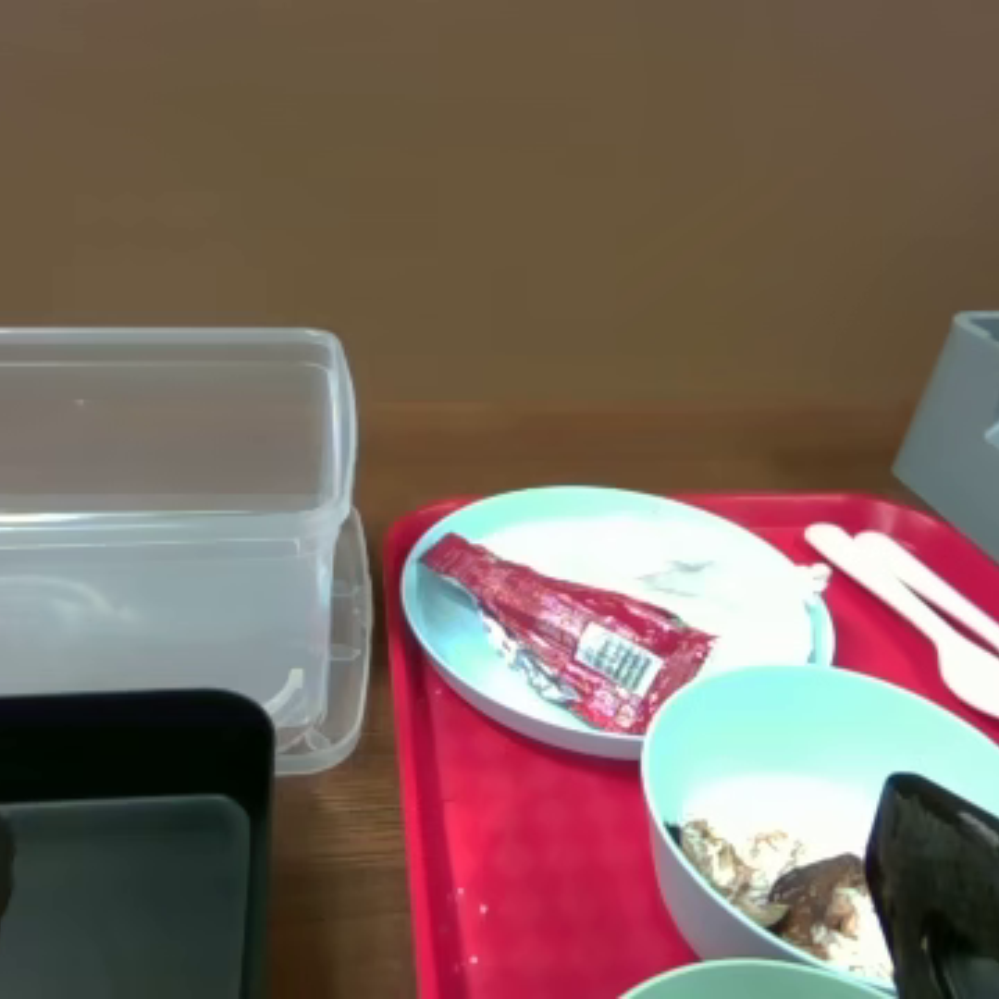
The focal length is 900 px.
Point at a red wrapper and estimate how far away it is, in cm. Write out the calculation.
Location: (614, 653)
Edge pixels: (529, 678), (576, 584)
Size in pixels = sqrt((576 - 529)^2 + (678 - 584)^2) = 105 px
Physical size: about 4.3 cm
Distance from the camera = focal length * physical size / size in pixels = 900 * 4.3 / 105 = 36.9 cm
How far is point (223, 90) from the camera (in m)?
0.529
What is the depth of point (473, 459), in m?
0.550
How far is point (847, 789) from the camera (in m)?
0.302
